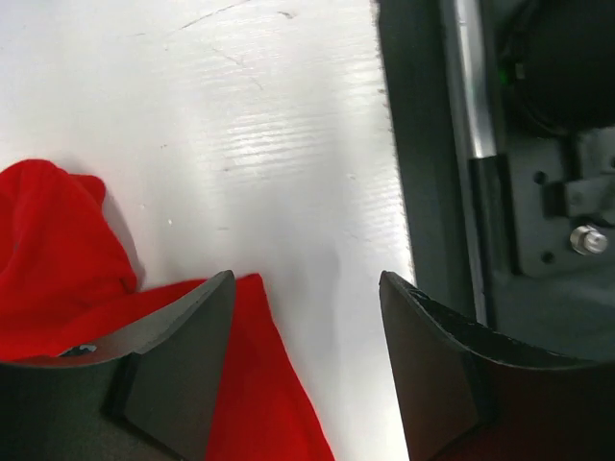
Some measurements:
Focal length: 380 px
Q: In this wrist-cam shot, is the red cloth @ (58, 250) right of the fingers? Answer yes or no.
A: No
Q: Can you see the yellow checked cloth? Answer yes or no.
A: No
